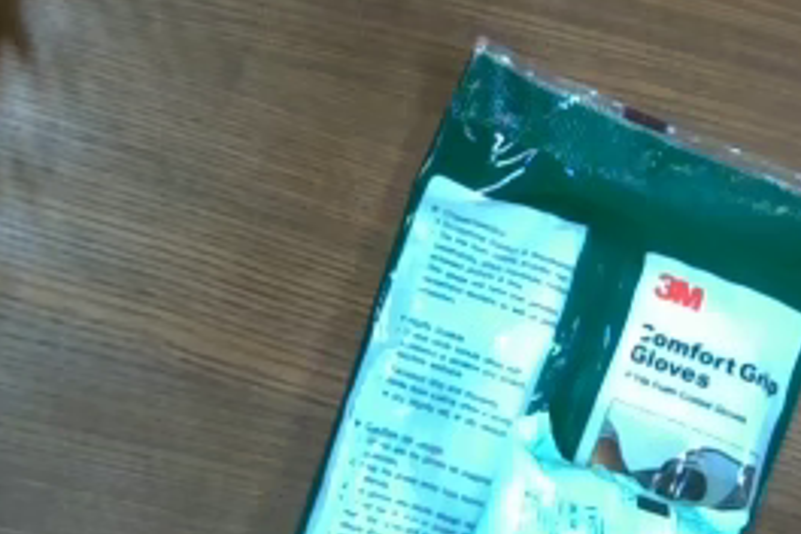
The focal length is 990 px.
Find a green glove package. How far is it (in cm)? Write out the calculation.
Position in the image: (611, 268)
Edges: (350, 392), (744, 525)
Span in the image = sqrt((744 - 350)**2 + (525 - 392)**2) = 416 px
Actual span ~ 12.5 cm
Distance from the camera = focal length * actual span / span in the image = 990 * 12.5 / 416 = 29.7 cm
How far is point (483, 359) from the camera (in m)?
0.29
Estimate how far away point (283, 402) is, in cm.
30.1
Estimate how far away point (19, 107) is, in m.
0.30
